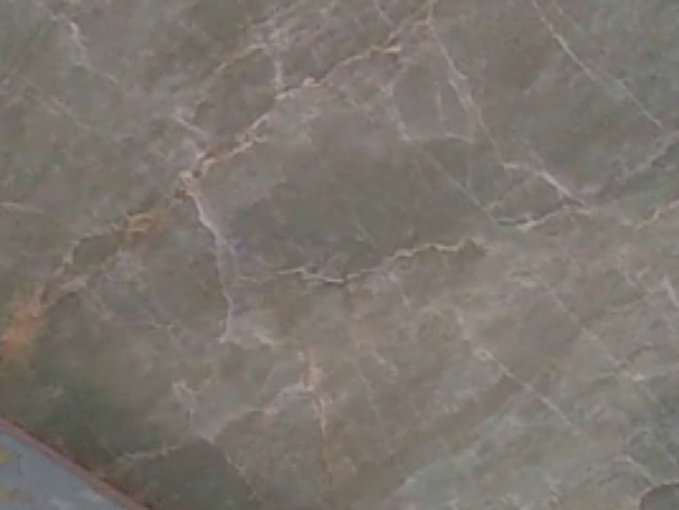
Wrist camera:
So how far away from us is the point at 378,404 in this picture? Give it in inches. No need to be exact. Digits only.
9

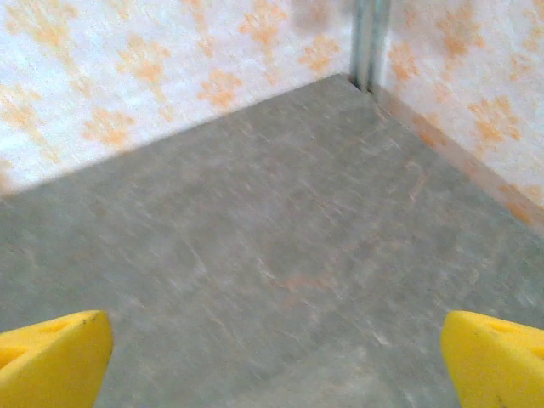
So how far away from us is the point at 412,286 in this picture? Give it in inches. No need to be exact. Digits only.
11

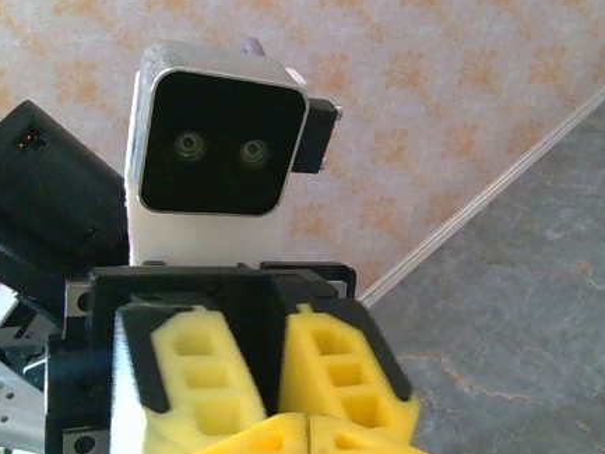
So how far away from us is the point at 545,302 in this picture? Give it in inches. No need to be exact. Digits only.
19

